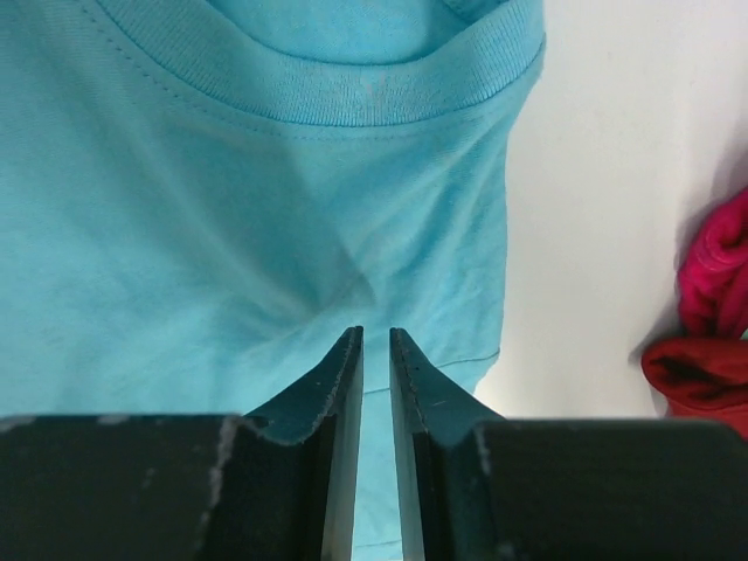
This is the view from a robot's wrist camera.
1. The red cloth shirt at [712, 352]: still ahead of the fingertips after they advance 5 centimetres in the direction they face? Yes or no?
no
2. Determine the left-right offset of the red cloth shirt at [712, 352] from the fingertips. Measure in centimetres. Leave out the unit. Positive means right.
15.6
